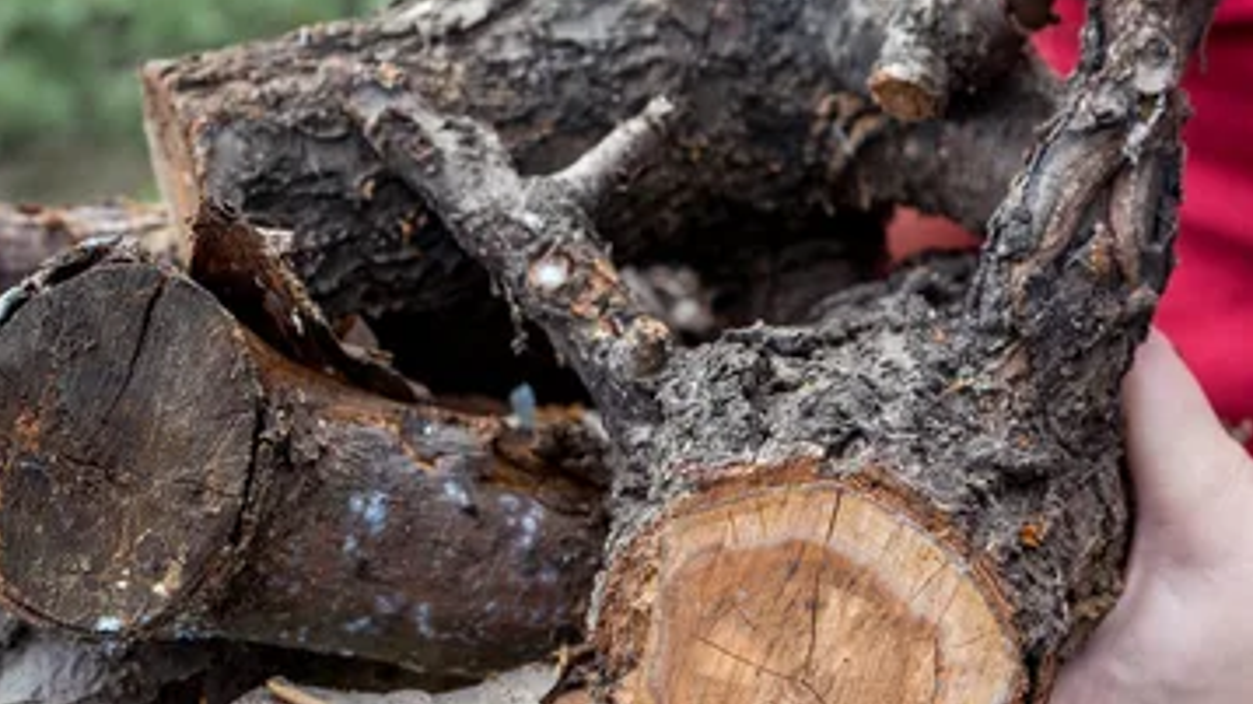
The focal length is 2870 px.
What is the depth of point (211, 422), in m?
0.648
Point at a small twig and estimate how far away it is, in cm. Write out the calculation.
Pixel: (537, 236)
Edges: (369, 78), (659, 373)
Size in pixels = √((659 - 369)² + (373 - 78)²) = 414 px
Real size ≈ 10.0 cm
Depth = focal length · real size / size in pixels = 2870 · 10.0 / 414 = 69.3 cm
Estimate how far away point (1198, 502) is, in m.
0.660
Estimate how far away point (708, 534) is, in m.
0.617
